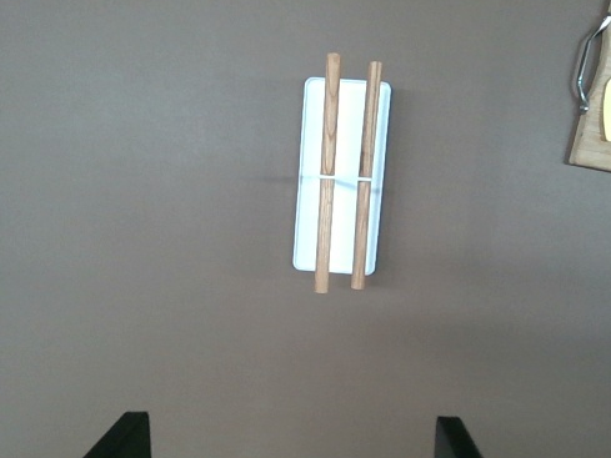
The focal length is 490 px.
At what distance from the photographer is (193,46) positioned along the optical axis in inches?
24.29

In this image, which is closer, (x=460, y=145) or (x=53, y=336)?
(x=460, y=145)

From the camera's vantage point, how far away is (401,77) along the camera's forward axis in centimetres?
60.6

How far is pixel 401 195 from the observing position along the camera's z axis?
618 mm

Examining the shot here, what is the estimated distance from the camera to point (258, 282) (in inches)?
25.13

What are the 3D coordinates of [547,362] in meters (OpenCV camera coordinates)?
(0.326, 0.179, 0.625)

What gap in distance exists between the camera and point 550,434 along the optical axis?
633 mm

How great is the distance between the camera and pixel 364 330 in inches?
25.03

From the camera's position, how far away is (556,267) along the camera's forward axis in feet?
2.02

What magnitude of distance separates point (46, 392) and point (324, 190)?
1.625 feet

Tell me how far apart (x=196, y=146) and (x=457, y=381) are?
0.46m

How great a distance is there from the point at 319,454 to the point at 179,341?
0.25 metres

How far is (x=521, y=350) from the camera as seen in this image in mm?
626

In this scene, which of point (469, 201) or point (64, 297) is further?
point (64, 297)

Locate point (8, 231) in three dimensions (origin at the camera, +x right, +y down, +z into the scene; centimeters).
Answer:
(-39.2, 0.4, 65.0)

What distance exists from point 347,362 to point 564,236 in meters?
0.33
